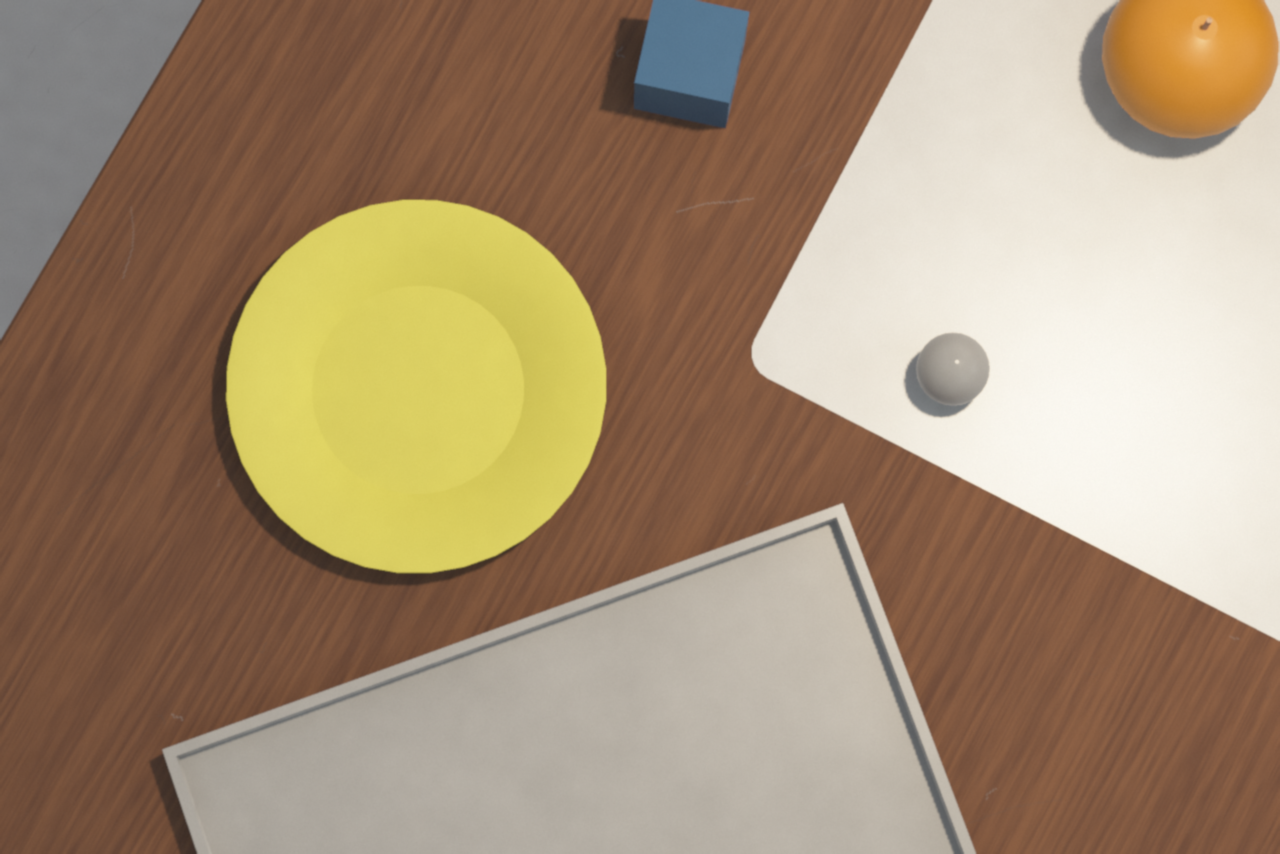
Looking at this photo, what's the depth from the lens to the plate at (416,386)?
roughly 138 cm
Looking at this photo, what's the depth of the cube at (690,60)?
roughly 137 cm
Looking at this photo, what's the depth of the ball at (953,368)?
roughly 136 cm
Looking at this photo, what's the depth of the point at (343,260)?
roughly 138 cm
